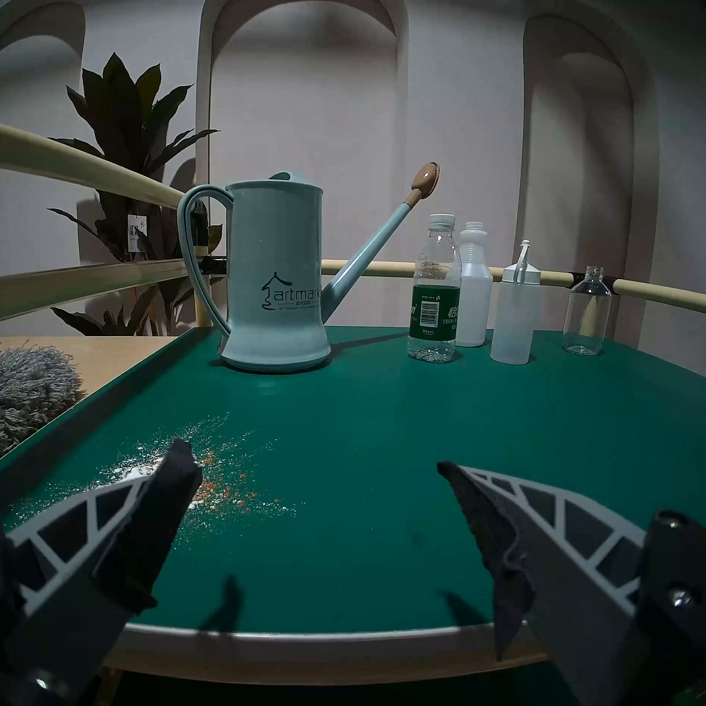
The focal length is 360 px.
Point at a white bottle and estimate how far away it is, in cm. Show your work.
Location: (518, 292)
Edge pixels: (497, 299), (539, 304)
Apparent span = sqrt((539 - 497)^2 + (304 - 299)^2) = 42 px
Actual span ≈ 5.4 cm
Distance = focal length * actual span / apparent span = 360 * 5.4 / 42 = 46.3 cm
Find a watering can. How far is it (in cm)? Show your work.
Location: (278, 305)
Edge pixels: (307, 182), (318, 364)
Apparent span = sqrt((318 - 307)^2 + (364 - 182)^2) = 182 px
Actual span ≈ 19.9 cm
Distance = focal length * actual span / apparent span = 360 * 19.9 / 182 = 39.4 cm
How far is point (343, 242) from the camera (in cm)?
159.7
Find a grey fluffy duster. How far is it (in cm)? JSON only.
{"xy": [25, 393], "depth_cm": 28.6}
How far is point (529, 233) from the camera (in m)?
1.650
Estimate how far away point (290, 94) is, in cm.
140.4
